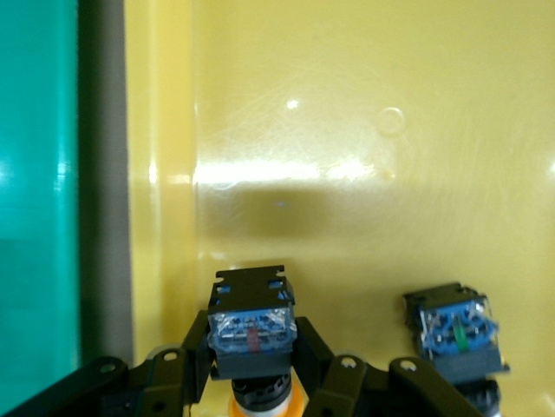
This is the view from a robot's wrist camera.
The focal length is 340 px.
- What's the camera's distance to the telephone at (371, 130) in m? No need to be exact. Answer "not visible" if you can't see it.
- not visible
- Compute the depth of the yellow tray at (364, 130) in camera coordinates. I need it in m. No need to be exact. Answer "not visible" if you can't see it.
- 0.18 metres
